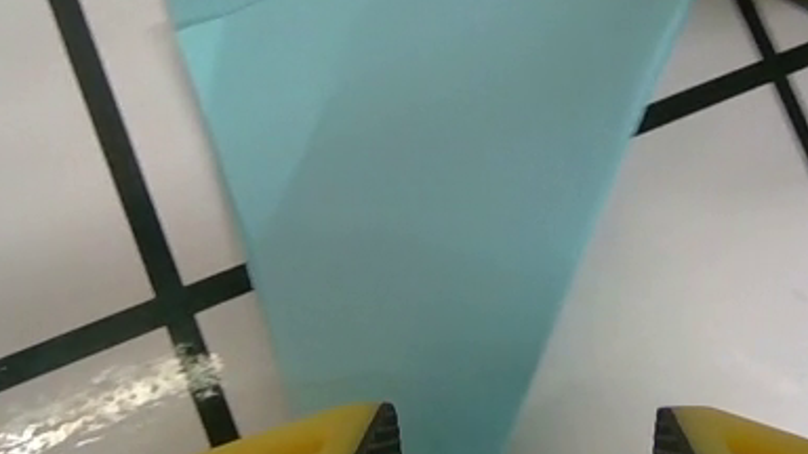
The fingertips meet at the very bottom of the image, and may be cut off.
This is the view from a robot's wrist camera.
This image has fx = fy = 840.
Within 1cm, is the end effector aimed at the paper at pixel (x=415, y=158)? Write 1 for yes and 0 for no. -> 0
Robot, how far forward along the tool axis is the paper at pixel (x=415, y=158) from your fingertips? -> 4.0cm
